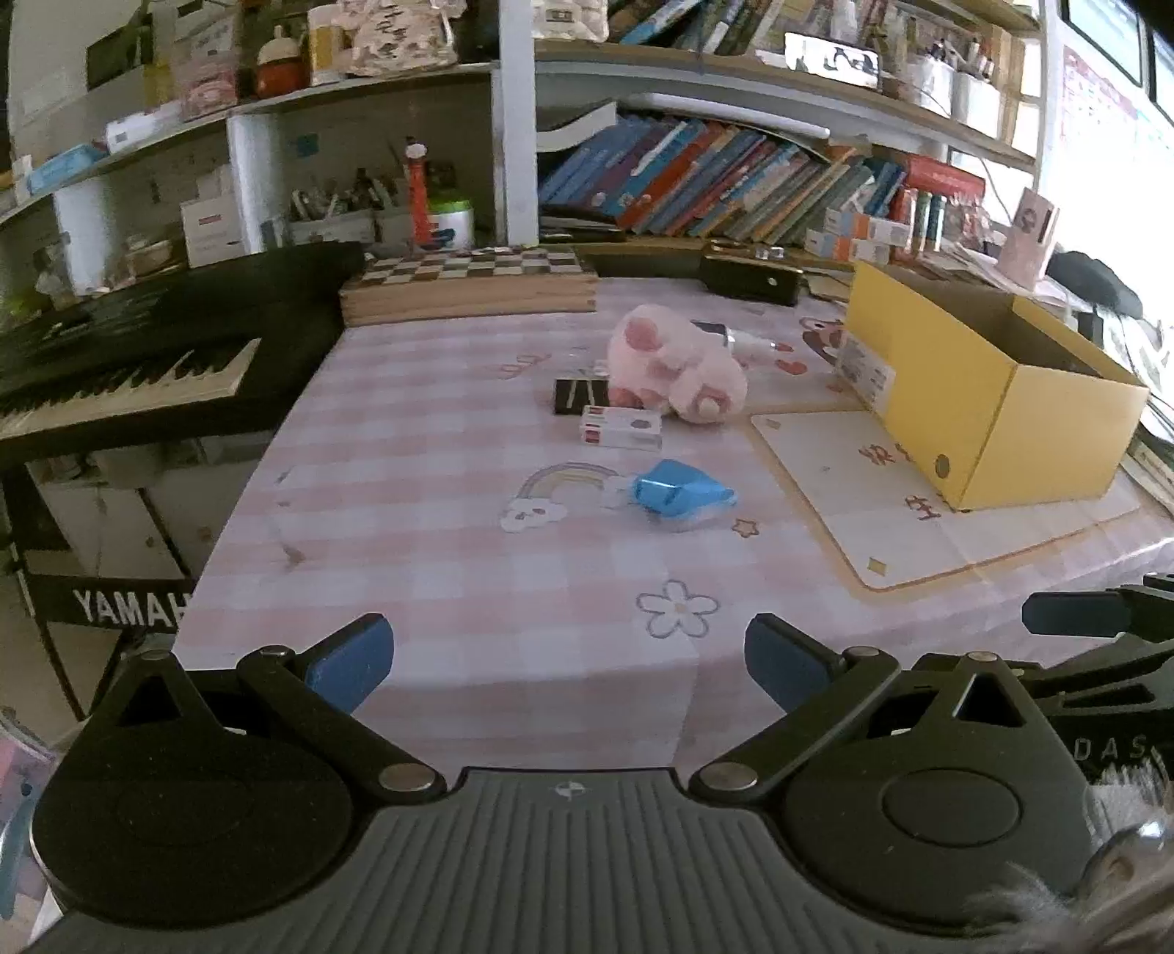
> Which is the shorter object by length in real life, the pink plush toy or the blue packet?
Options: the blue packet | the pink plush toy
the blue packet
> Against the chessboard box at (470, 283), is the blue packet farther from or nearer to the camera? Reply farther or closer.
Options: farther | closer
closer
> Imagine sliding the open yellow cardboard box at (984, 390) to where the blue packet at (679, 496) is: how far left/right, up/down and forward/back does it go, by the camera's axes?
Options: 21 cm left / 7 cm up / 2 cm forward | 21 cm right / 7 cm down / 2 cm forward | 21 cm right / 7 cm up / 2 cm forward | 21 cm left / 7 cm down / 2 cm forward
21 cm left / 7 cm down / 2 cm forward
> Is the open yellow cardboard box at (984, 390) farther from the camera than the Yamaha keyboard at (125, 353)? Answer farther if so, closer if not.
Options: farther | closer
closer
